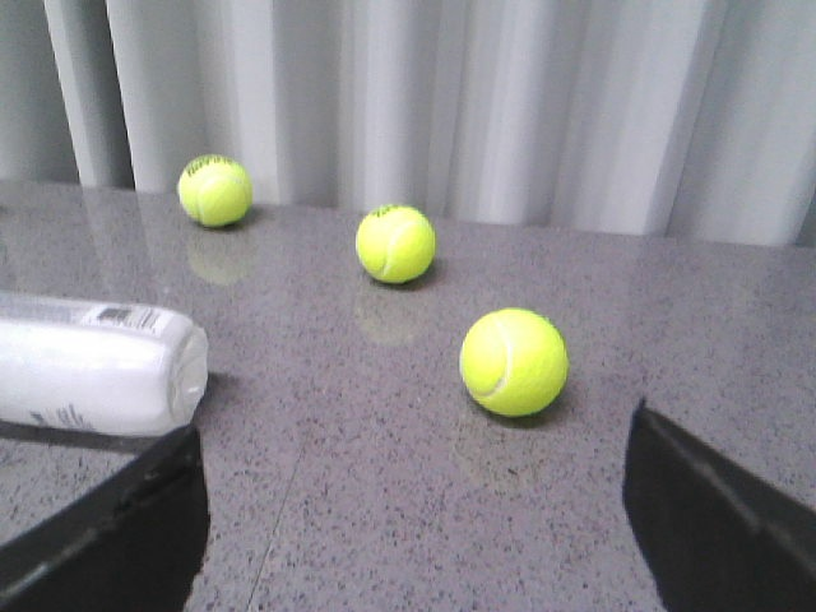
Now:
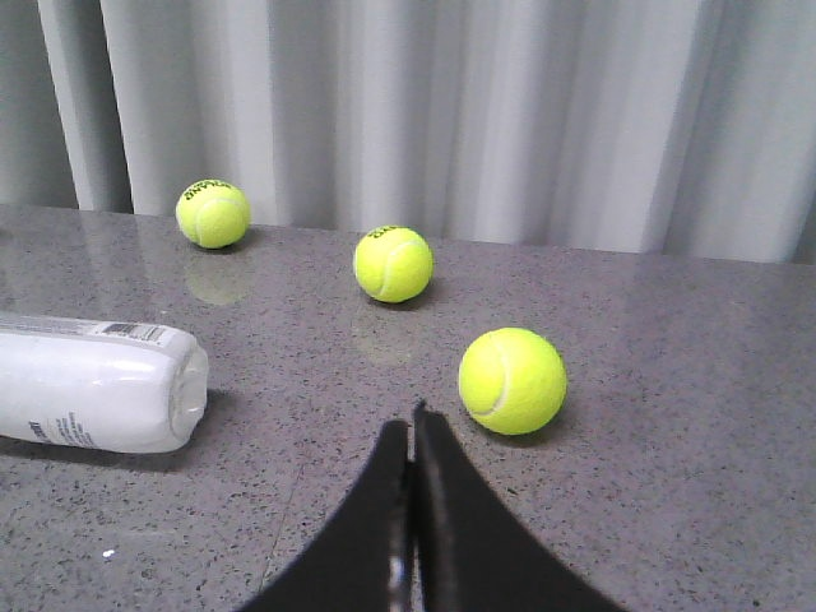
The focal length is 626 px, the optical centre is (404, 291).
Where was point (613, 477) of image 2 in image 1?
[614, 459]
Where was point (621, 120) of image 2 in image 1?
[627, 100]
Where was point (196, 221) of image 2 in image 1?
[198, 198]
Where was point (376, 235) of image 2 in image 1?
[379, 214]
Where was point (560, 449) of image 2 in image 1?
[561, 430]
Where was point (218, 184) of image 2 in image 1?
[220, 160]
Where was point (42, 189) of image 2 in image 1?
[43, 165]
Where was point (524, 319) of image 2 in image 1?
[526, 300]
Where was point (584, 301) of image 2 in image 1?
[587, 283]
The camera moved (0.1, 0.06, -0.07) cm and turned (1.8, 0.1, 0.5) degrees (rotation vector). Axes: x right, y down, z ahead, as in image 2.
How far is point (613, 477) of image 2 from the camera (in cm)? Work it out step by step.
In image 1: (614, 459)
Lens distortion: small
Corrected for the turn = (614, 459) rotated by (-1.8, -0.1, -0.5) degrees = (616, 478)
Shift in x = 616 − 613 = 3 px, too small to triangulate
Depth by eye ≈ 37.0 cm
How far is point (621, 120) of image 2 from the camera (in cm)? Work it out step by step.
In image 1: (627, 100)
Lens distortion: small
Corrected for the turn = (627, 100) rotated by (-1.8, -0.1, -0.5) degrees = (622, 120)
Shift in x = 622 − 621 = 1 px, too small to triangulate
Depth by eye ≈ 62.8 cm
